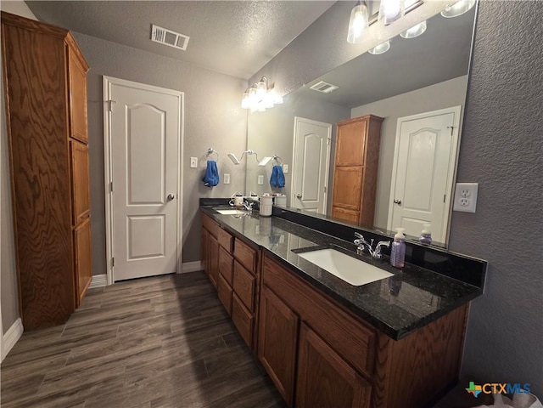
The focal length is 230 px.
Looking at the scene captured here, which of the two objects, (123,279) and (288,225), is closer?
(288,225)

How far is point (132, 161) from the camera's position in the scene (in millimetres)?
2463

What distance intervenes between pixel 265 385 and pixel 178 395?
1.56ft

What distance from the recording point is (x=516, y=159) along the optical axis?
803 millimetres

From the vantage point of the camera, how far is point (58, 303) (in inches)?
69.9

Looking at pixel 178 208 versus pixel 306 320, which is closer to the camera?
pixel 306 320

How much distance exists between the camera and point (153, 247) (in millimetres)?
2658

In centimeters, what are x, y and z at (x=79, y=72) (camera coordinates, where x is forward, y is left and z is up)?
(188, 155, 106)

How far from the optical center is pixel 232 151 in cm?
297

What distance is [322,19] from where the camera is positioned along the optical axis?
1725 millimetres

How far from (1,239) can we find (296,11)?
253 centimetres

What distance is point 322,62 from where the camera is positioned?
1729 mm

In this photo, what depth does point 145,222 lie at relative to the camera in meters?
2.60

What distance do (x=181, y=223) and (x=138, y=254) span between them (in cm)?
55

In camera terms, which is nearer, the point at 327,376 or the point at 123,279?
the point at 327,376

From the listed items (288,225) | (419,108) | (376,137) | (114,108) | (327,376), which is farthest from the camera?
(114,108)

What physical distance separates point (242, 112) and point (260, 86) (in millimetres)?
626

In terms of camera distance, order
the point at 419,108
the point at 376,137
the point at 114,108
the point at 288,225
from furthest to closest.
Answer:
1. the point at 114,108
2. the point at 288,225
3. the point at 376,137
4. the point at 419,108

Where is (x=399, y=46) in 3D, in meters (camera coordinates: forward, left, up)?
(1.22, -0.67, 0.82)

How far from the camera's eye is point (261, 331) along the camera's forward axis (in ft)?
4.40

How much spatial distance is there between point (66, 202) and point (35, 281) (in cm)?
61

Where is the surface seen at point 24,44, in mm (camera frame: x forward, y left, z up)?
(1516, 1612, 1037)

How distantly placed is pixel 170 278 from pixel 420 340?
2.56 metres
